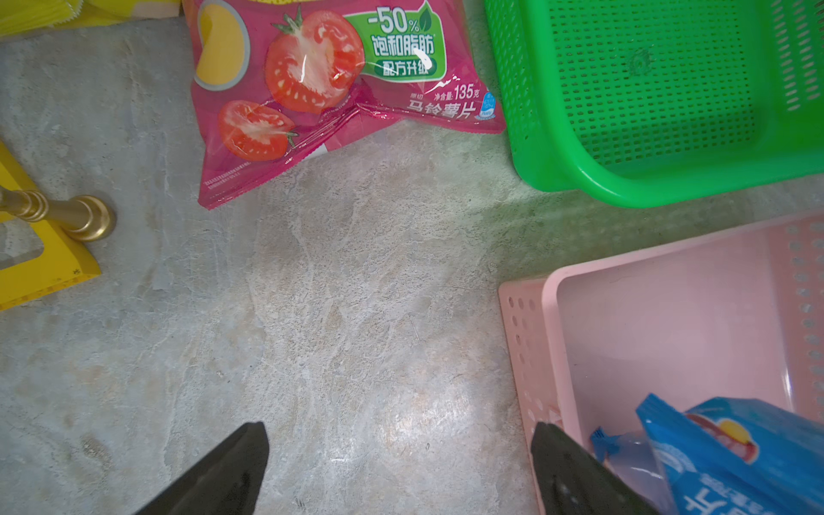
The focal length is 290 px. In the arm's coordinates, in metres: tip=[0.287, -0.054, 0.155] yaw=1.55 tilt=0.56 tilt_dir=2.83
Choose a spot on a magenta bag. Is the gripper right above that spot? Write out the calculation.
Magenta bag: pixel (310, 74)
Spot straight below the gripper: (370, 346)
Error right in the picture ≈ -0.038 m
Error up in the picture ≈ 0.150 m
Picture right, in the arm's axes = (cos(yaw), sin(yaw)) = (cos(1.55), sin(1.55)) = (0.021, 1.000)
Picture up, in the arm's axes = (-sin(yaw), cos(yaw)) = (-1.000, 0.021)
Move = error right × picture right + error up × picture up = -0.038 × (0.021, 1.000) + 0.150 × (-1.000, 0.021) = (-0.151, -0.035) m
New position = tip + move = (0.287, -0.054) + (-0.151, -0.035) = (0.136, -0.089) m
Distance to move = √((-0.151)² + (-0.035)²) = 0.155 m
Lined up (within 0.02 m)? 0.155 ≥ 0.02, so no
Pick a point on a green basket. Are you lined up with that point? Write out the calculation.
Green basket: pixel (665, 101)
Spot straight below the gripper: (370, 346)
Error right in the picture ≈ 0.297 m
Error up in the picture ≈ 0.221 m
Picture right, in the arm's axes = (cos(yaw), sin(yaw)) = (cos(1.55), sin(1.55)) = (0.021, 1.000)
Picture up, in the arm's axes = (-sin(yaw), cos(yaw)) = (-1.000, 0.021)
Move = error right × picture right + error up × picture up = 0.297 × (0.021, 1.000) + 0.221 × (-1.000, 0.021) = (-0.215, 0.302) m
New position = tip + move = (0.287, -0.054) + (-0.215, 0.302) = (0.072, 0.248) m
Distance to move = √((-0.215)² + 0.302²) = 0.371 m
Lined up (within 0.02 m)? 0.371 ≥ 0.02, so no
